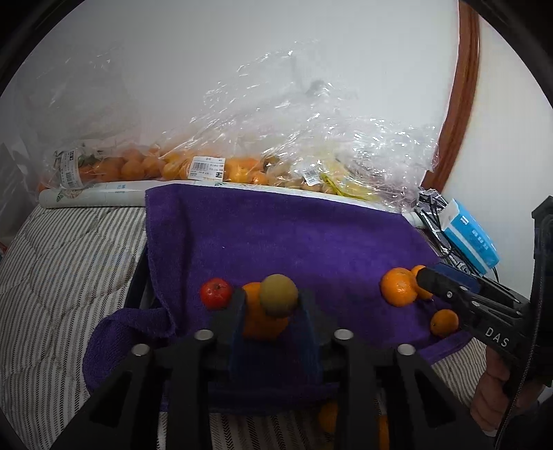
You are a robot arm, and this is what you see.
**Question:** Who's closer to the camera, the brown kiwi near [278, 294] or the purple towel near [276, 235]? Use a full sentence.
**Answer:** Of the purple towel near [276, 235] and the brown kiwi near [278, 294], the one nearer the lens is the brown kiwi.

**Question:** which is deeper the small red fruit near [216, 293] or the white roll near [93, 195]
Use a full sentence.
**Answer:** Comparing how far the small red fruit near [216, 293] and the white roll near [93, 195] are from the camera, the farther is the white roll.

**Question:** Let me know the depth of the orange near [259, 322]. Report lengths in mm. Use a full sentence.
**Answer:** Seen from the camera, the orange near [259, 322] lies at a depth of 124 millimeters.

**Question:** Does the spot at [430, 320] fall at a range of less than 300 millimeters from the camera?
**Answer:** Yes.

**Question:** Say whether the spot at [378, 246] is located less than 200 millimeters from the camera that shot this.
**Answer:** No.

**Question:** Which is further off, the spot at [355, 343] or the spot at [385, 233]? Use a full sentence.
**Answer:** Of the two, the spot at [355, 343] and the spot at [385, 233], the farther is the spot at [385, 233].

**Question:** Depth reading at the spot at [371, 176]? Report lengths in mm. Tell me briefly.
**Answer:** The spot at [371, 176] sits 307 millimeters from the camera.

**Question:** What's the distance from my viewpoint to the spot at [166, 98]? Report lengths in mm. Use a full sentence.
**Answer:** Judging by eye, the spot at [166, 98] is 265 millimeters from the camera.

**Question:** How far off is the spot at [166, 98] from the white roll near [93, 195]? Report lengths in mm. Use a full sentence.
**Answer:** A straight line from the white roll near [93, 195] to the spot at [166, 98] would be 198 millimeters long.

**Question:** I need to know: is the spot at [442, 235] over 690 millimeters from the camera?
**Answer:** No.

